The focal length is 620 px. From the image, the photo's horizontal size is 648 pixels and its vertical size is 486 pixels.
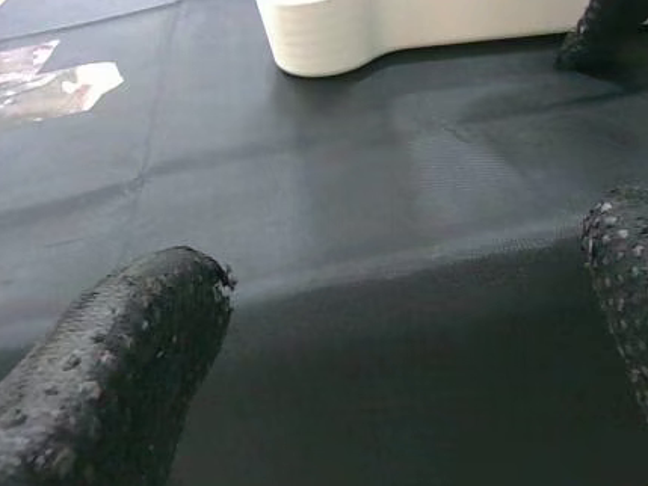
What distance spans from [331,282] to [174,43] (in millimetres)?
210

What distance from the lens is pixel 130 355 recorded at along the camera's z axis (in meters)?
0.07

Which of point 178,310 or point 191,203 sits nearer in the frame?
point 178,310

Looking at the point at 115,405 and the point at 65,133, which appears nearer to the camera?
the point at 115,405

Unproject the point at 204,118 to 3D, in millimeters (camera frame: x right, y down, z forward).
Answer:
(-49, -52, 259)

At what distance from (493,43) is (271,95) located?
99 mm

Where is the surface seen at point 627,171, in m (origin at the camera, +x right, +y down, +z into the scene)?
(0.094, -0.022, 0.184)

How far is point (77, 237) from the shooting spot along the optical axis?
0.701 ft

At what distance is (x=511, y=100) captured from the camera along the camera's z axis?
0.740ft

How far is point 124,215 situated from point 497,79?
0.491 feet

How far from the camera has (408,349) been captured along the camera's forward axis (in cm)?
17.2

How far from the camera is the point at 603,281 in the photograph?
0.290 ft

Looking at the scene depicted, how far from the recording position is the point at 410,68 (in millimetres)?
257

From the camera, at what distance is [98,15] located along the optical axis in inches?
15.29

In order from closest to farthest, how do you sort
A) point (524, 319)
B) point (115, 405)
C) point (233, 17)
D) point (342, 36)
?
1. point (115, 405)
2. point (524, 319)
3. point (342, 36)
4. point (233, 17)

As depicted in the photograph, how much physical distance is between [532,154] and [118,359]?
0.542ft

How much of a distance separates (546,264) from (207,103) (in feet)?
0.54

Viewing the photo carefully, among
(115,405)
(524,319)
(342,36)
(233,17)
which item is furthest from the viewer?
(233,17)

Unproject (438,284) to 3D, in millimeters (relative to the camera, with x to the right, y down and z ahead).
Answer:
(33, 11, 172)

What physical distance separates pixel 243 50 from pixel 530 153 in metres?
0.16

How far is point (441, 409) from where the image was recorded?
0.587 ft

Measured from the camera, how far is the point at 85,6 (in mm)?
410

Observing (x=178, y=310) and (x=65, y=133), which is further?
(x=65, y=133)
